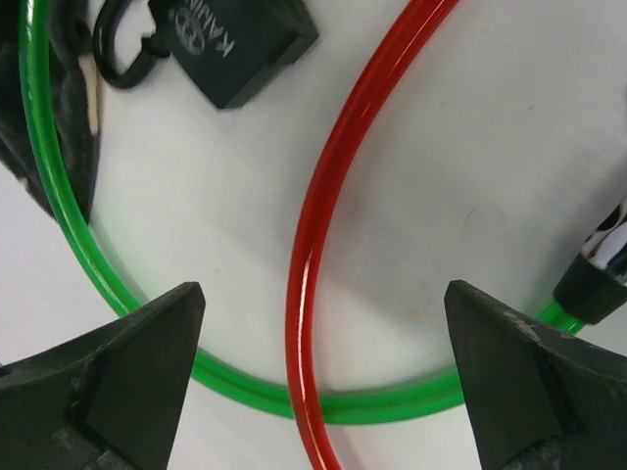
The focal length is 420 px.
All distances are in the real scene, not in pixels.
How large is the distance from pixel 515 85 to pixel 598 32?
2.6cm

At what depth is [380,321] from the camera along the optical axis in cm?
18.8

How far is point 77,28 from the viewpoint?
0.679 feet

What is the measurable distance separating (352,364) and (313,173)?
93 millimetres

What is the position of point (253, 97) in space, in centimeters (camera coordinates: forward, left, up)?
(18.3, 2.6, 5.9)

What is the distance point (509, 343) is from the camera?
0.313 feet

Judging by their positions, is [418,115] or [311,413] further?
[311,413]

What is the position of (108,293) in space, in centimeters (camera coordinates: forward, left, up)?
(24.6, 11.7, -3.3)

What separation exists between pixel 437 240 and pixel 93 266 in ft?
0.629

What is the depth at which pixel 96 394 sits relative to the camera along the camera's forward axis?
3.23 inches

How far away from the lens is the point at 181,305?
12.8 cm

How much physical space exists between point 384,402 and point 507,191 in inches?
4.33

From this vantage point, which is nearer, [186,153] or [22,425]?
[22,425]

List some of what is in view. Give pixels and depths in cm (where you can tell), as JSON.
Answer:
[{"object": "green cable", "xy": [56, 187]}, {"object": "red cable", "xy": [319, 196]}, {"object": "black padlock", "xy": [235, 44], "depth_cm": 15.2}]

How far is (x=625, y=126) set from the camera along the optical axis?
0.127m

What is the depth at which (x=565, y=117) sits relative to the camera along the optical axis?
134 millimetres

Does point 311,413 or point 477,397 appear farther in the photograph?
point 311,413

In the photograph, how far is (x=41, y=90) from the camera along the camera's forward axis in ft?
0.707
